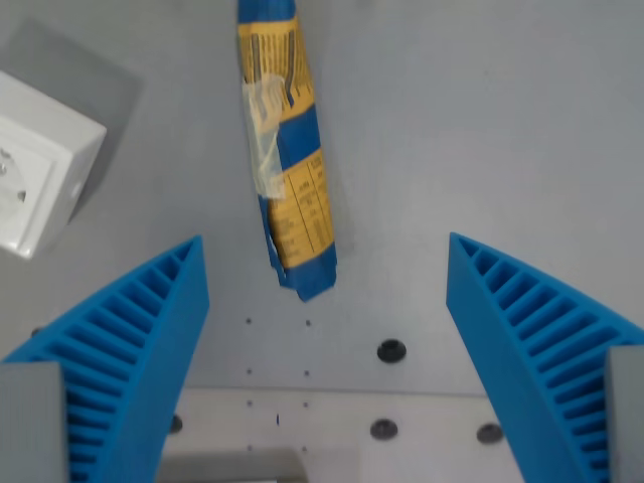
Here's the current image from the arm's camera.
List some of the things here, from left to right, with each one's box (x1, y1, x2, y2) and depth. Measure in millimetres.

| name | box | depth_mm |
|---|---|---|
| white power outlet box | [0, 71, 107, 259] | 275 |
| gray metal object | [0, 0, 644, 394] | 318 |
| gray metal object | [169, 415, 183, 435] | 401 |
| blue and yellow packet | [238, 0, 337, 302] | 308 |
| gray metal object | [370, 419, 398, 441] | 402 |
| gray metal object | [376, 339, 407, 364] | 377 |
| gray metal object | [476, 423, 504, 445] | 403 |

